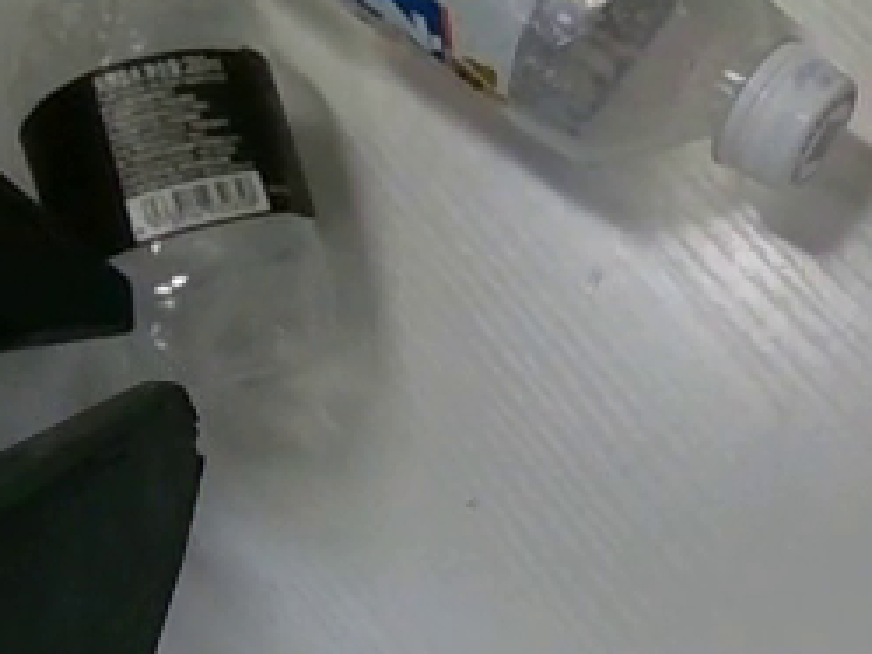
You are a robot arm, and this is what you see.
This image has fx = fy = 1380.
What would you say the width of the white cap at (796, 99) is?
3.0 cm
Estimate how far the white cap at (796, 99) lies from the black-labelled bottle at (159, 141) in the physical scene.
14.3 cm
